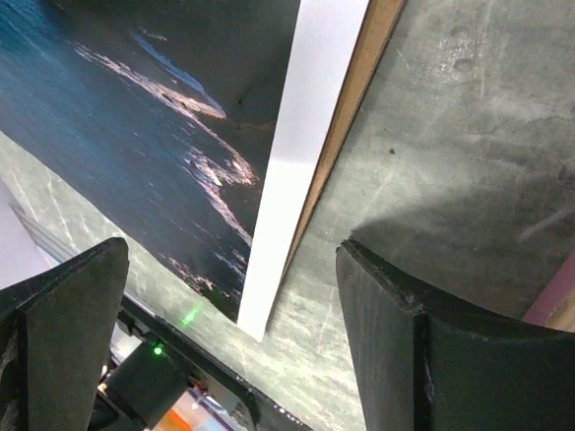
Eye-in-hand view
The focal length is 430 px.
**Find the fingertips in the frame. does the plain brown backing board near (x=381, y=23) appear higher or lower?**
higher

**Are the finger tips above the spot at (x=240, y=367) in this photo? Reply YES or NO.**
YES

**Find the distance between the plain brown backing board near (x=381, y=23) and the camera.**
92 mm

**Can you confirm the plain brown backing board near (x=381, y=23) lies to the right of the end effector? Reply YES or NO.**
YES

